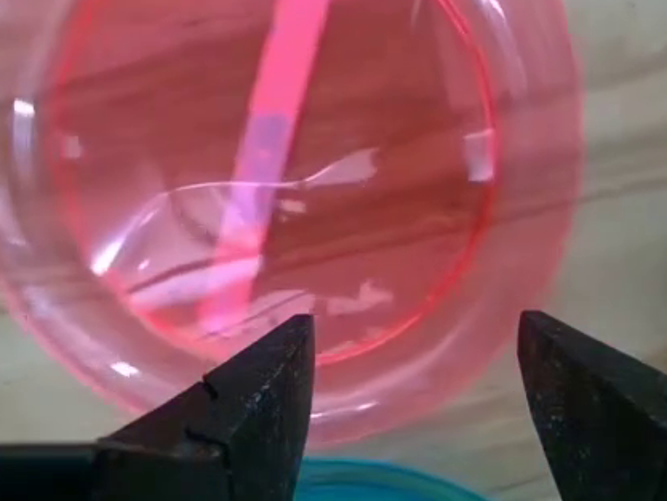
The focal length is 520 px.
For this image, determine the depth of pixel [112, 210]. Answer: 15.3 centimetres.
what is distance between pixel [525, 416] and pixel [440, 82] Answer: 9.8 centimetres.
How much distance separates the camera from pixel [352, 101]? Answer: 13.7 centimetres.
